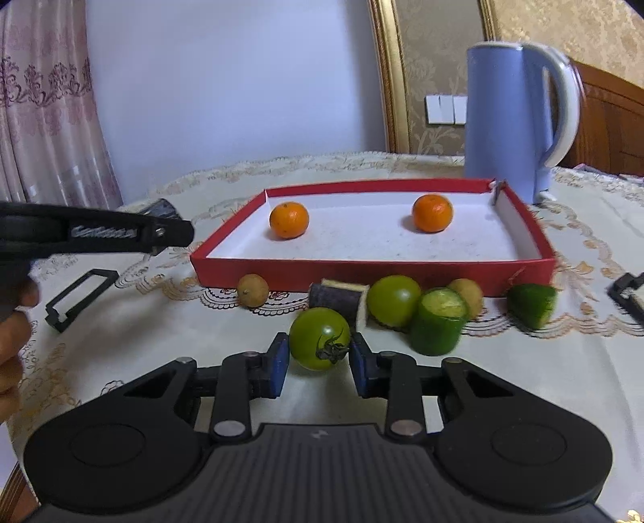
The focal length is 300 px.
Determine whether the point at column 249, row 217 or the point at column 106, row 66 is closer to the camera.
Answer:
point at column 249, row 217
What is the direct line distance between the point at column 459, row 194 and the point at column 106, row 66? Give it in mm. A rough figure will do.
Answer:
1508
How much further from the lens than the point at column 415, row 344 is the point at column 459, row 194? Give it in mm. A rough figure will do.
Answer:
164
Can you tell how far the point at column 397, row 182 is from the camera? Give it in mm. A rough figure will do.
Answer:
362
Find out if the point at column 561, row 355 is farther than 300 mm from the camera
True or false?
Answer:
false
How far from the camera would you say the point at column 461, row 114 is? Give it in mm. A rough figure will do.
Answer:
775
